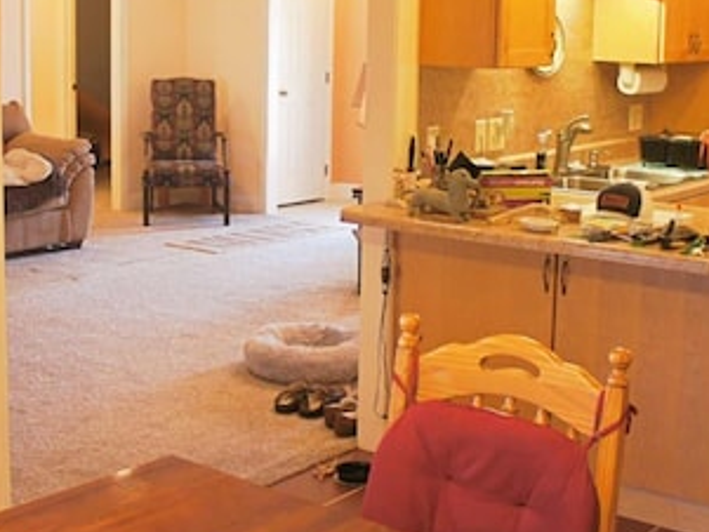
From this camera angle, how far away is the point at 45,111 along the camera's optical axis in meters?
11.8

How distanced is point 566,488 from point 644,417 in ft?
6.92

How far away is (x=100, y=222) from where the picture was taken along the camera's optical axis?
973cm

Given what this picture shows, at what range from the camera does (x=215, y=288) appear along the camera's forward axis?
7462 mm

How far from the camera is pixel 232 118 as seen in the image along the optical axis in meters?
10.4

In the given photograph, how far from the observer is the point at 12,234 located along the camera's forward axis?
26.8 feet

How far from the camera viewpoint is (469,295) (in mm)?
4374

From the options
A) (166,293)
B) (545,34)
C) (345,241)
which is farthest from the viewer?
(345,241)

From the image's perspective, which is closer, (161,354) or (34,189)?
(161,354)

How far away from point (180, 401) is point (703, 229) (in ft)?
7.47

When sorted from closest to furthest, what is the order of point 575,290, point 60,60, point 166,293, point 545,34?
1. point 575,290
2. point 545,34
3. point 166,293
4. point 60,60

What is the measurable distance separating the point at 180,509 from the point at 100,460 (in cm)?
254

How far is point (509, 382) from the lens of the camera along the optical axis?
2.29 m

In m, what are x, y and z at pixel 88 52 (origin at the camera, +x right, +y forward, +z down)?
(-2.57, 12.04, -2.06)

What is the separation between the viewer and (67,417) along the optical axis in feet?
16.6

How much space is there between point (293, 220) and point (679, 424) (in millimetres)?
6227

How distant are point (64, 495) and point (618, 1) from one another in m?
4.53

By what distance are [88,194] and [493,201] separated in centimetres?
466

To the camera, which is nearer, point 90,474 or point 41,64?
point 90,474

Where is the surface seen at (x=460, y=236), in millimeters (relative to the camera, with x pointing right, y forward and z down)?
(352, 4217, -99)

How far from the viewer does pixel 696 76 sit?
6.50 meters

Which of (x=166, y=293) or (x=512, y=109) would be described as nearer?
(x=512, y=109)

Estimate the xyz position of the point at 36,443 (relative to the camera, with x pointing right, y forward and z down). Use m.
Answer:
(-1.19, 4.74, 0.66)
